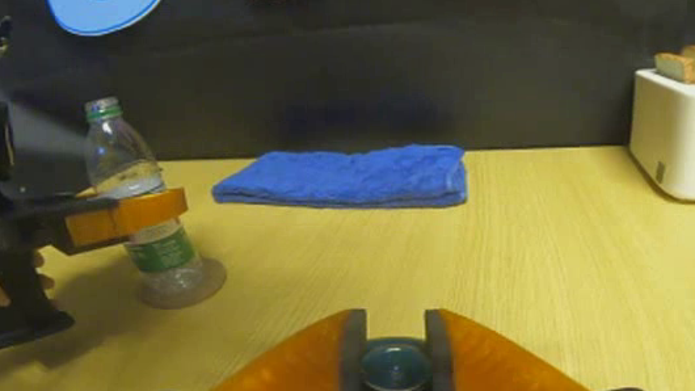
is the spot at pixel [565, 331] further away than 10 cm from cam
(yes/no)
Answer:
Yes
Which has more distance from the camera: the spot at pixel [108, 95] or the spot at pixel [443, 185]? Use a full sentence.
Answer:
Between the spot at pixel [443, 185] and the spot at pixel [108, 95], the object deeper in the scene is the spot at pixel [108, 95].
The spot at pixel [169, 68] is how far from the camera? Use a full sentence.
Answer:
Relative to the camera, the spot at pixel [169, 68] sits at a depth of 63.8 cm.
Which of the spot at pixel [459, 181] or the spot at pixel [670, 369] is the shorter distance from the camera? Use a full sentence.
Answer:
Of the spot at pixel [459, 181] and the spot at pixel [670, 369], the camera is closer to the spot at pixel [670, 369].
